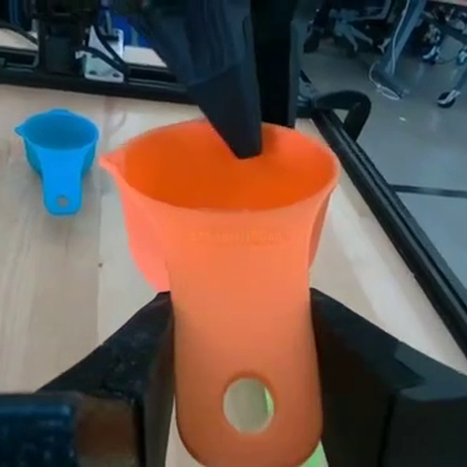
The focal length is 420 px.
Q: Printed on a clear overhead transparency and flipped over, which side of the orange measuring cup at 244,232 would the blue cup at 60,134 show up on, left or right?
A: right
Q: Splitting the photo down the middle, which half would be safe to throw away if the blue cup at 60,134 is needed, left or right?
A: right
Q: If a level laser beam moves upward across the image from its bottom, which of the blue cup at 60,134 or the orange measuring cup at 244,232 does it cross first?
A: the orange measuring cup
